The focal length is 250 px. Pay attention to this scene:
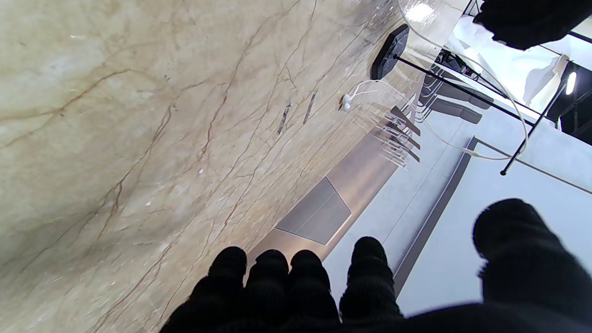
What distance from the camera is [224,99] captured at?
0.200 m

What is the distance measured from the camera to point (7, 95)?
10.0cm

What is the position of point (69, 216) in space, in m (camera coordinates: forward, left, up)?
(0.155, 0.140, -0.031)

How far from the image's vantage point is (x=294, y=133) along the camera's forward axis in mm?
347

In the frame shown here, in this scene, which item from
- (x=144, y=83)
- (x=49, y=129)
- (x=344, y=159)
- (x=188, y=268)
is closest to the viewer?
(x=49, y=129)

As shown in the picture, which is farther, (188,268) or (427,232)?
(427,232)

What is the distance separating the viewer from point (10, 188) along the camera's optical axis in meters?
0.121

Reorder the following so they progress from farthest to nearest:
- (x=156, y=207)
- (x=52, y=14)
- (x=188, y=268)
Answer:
(x=188, y=268) > (x=156, y=207) > (x=52, y=14)

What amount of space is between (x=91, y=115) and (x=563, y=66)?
5505 millimetres

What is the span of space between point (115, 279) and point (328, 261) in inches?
17.77

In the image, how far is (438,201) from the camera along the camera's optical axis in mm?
744

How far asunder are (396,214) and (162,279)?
0.589 metres

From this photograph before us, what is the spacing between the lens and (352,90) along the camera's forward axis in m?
0.422

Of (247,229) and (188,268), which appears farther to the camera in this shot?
(247,229)

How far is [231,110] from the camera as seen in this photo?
0.701 ft

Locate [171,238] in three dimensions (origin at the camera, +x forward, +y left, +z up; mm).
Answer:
(262, 129, -75)

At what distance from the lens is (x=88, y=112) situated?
0.128 meters

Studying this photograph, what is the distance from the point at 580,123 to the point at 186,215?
19.659 ft

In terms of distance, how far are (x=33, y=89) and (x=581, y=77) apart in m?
5.895

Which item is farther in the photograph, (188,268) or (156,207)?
(188,268)

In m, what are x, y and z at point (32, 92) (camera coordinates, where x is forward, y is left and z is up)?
(0.106, 0.113, 0.032)

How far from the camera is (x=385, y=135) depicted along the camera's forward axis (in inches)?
35.25

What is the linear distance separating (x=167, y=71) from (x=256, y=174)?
19.4 centimetres
